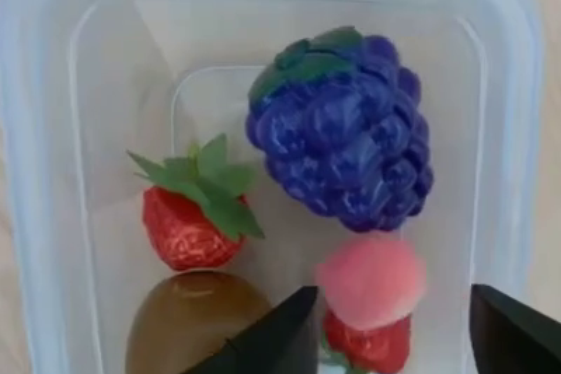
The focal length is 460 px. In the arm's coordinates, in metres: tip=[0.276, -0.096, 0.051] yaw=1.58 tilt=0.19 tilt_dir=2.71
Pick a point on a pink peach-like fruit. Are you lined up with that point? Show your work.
Pink peach-like fruit: at (370, 275)
Going straight down, the gripper lands at: (383, 285)
Offset right in the image ≈ -0.003 m
Offset up in the image ≈ 0.003 m
Image right, in the arm's axes = (cos(yaw), sin(yaw)) = (cos(1.58), sin(1.58)) = (-0.009, 1.000)
Image up, in the arm's axes = (-sin(yaw), cos(yaw)) = (-1.000, -0.009)
Move = offset right × image right + offset up × image up = -0.003 × (-0.009, 1.000) + 0.003 × (-1.000, -0.009) = (-0.003, -0.003) m
New position = tip + move = (0.276, -0.096) + (-0.003, -0.003) = (0.273, -0.099) m
Distance to move = √((-0.003)² + (-0.003)²) = 0.004 m
Lined up (within 0.02 m)? 0.004 < 0.02, so yes
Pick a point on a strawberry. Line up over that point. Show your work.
Strawberry: at (199, 222)
Going straight down, the gripper lands at: (383, 285)
Offset right in the image ≈ -0.051 m
Offset up in the image ≈ 0.016 m
Image right, in the arm's axes = (cos(yaw), sin(yaw)) = (cos(1.58), sin(1.58)) = (-0.009, 1.000)
Image up, in the arm's axes = (-sin(yaw), cos(yaw)) = (-1.000, -0.009)
Move = offset right × image right + offset up × image up = -0.051 × (-0.009, 1.000) + 0.016 × (-1.000, -0.009) = (-0.016, -0.051) m
New position = tip + move = (0.276, -0.096) + (-0.016, -0.051) = (0.260, -0.147) m
Distance to move = √((-0.016)² + (-0.051)²) = 0.053 m
Lined up to begin with (within 0.02 m)? 0.053 ≥ 0.02, so no
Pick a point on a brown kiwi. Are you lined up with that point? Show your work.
Brown kiwi: at (202, 306)
Going straight down, the gripper lands at: (383, 285)
Offset right in the image ≈ -0.050 m
Offset up in the image ≈ -0.008 m
Image right, in the arm's axes = (cos(yaw), sin(yaw)) = (cos(1.58), sin(1.58)) = (-0.009, 1.000)
Image up, in the arm's axes = (-sin(yaw), cos(yaw)) = (-1.000, -0.009)
Move = offset right × image right + offset up × image up = -0.050 × (-0.009, 1.000) + (-0.008) × (-1.000, -0.009) = (0.008, -0.050) m
New position = tip + move = (0.276, -0.096) + (0.008, -0.050) = (0.284, -0.146) m
Distance to move = √(0.008² + (-0.050)²) = 0.051 m
Lined up (within 0.02 m)? 0.051 ≥ 0.02, so no
